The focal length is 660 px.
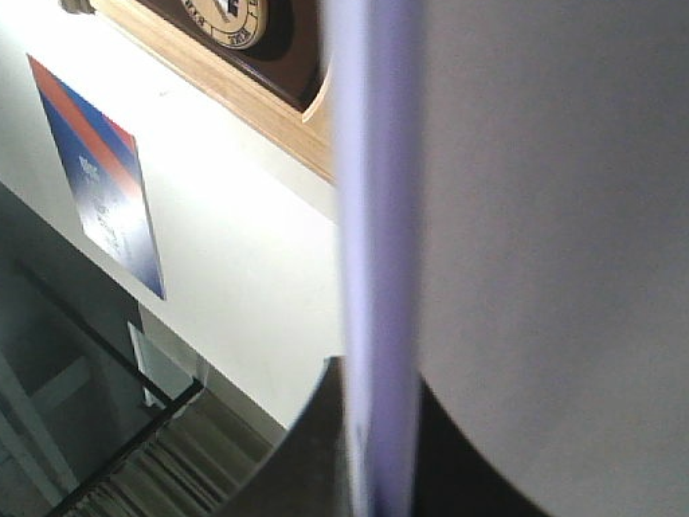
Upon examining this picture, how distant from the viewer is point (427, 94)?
47.3 centimetres

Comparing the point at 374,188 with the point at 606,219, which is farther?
the point at 606,219

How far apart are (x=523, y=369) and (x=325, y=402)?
479mm

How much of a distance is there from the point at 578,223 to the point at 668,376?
0.418ft

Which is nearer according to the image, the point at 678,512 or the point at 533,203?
the point at 533,203

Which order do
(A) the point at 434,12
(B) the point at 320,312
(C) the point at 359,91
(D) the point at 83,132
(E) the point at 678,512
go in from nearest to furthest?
(C) the point at 359,91, (A) the point at 434,12, (E) the point at 678,512, (B) the point at 320,312, (D) the point at 83,132

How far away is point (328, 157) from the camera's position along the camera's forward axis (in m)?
0.830

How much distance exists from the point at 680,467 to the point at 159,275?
4.102 feet

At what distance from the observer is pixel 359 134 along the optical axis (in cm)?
6.4

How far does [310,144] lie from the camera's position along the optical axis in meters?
0.847

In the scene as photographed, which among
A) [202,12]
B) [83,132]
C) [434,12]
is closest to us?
[434,12]

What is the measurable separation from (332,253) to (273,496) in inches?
35.64

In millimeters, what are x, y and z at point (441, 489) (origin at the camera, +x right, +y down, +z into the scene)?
(11, 27, 79)

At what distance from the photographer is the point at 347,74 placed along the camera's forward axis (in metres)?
0.066

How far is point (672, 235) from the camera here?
1.432 feet

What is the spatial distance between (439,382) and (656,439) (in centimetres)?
16.9

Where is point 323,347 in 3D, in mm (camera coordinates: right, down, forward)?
(-38, 158, 1198)

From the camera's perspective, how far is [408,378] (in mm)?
109

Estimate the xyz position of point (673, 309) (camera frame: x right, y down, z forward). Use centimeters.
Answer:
(22.5, 3.5, 45.5)

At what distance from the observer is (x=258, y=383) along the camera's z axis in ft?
5.094

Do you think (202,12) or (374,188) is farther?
(202,12)

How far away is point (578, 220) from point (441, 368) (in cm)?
14.4

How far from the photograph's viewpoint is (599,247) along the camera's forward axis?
0.466 m
